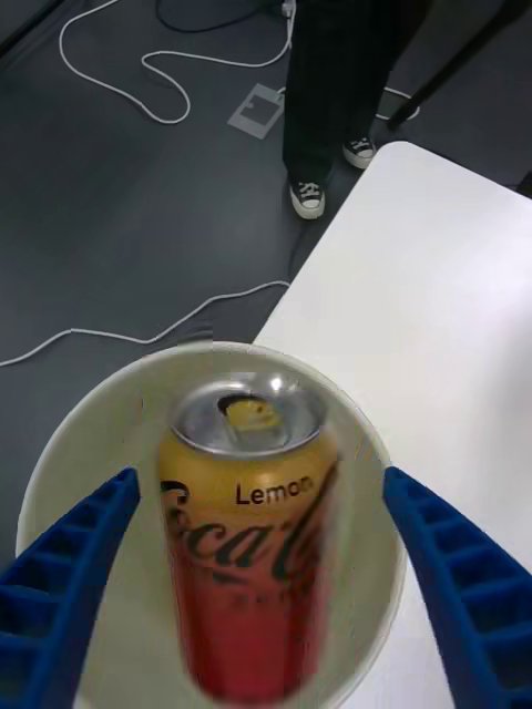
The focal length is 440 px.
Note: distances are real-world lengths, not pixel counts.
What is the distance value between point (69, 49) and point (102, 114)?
1.280ft

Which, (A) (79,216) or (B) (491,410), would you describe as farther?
(A) (79,216)

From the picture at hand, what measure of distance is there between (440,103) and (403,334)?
62.69 inches

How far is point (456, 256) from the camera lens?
568 mm

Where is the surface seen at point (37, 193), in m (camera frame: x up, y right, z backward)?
(0.582, -0.808, -1.535)

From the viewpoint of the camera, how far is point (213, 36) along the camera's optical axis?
5.924 feet

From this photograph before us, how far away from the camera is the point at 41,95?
1.686 m

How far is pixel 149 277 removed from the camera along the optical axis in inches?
56.26

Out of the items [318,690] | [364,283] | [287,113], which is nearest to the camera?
[318,690]

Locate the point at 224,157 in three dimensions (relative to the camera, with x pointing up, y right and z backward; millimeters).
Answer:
(733, -147, -1597)

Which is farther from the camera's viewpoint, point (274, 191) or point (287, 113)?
point (274, 191)

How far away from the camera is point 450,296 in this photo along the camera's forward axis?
54.9 centimetres

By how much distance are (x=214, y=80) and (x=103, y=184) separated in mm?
641

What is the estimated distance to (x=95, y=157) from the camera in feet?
5.210

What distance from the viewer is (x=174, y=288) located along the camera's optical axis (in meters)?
1.419

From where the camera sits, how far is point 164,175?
1.566 m

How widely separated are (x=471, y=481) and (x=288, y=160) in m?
1.262

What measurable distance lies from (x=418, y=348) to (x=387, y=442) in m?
0.123

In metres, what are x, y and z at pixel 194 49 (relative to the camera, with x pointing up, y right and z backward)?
(1.269, -0.288, -1.778)

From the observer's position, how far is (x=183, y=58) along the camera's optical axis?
176.1cm

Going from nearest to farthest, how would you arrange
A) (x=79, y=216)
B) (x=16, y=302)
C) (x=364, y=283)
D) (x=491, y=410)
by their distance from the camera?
1. (x=491, y=410)
2. (x=364, y=283)
3. (x=16, y=302)
4. (x=79, y=216)

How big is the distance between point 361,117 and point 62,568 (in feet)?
5.210

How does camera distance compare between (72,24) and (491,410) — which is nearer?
(491,410)
